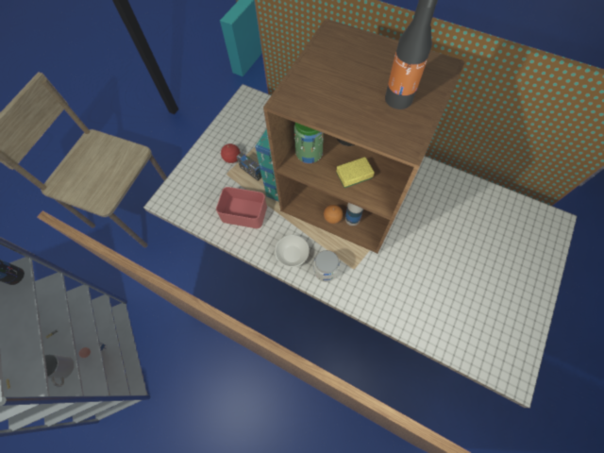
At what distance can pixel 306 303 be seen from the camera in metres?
2.02

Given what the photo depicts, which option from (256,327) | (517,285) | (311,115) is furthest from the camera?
(256,327)

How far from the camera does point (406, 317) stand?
1067mm

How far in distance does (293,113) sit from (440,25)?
2.106ft

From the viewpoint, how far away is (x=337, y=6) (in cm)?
118.9

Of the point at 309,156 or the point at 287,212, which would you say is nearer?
the point at 309,156

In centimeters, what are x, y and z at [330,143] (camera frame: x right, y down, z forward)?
(8.3, -23.7, 103.2)

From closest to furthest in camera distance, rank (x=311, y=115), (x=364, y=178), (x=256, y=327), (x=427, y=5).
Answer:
(x=427, y=5) < (x=311, y=115) < (x=364, y=178) < (x=256, y=327)

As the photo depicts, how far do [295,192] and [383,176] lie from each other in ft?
1.18

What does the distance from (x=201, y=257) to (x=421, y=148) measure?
5.537 ft

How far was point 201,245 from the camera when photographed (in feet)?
7.15

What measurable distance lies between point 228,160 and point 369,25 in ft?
2.15

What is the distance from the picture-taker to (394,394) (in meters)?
1.81

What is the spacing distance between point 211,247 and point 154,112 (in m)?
1.19

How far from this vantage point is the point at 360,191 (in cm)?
96.4

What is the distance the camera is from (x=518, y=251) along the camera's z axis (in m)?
1.15

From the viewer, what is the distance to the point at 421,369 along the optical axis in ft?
6.10

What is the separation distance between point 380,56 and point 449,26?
398mm

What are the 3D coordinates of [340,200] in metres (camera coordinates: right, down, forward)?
(0.131, -0.089, 1.228)

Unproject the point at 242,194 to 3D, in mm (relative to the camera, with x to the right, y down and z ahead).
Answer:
(-203, -107, 1215)

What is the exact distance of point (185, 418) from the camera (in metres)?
1.79

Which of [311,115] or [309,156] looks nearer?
[311,115]
